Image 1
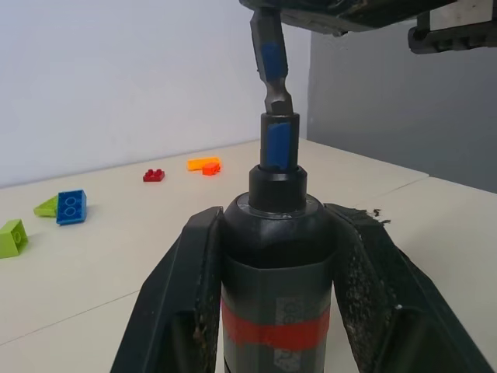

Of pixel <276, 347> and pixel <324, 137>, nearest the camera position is pixel <276, 347>.
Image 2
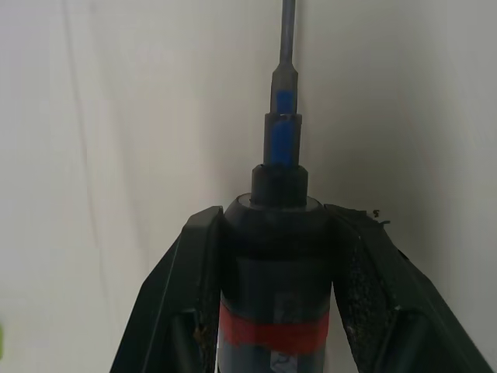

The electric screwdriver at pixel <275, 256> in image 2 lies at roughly 7.7 cm from the camera.
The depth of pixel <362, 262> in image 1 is 6.8 cm.
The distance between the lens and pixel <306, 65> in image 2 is 9.8 cm.
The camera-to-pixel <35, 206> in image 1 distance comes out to 45.4 cm.
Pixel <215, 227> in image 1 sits 8.2 cm from the camera.
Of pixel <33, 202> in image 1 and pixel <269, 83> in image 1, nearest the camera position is pixel <269, 83> in image 1.
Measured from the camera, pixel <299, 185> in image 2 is 8.5 cm away.
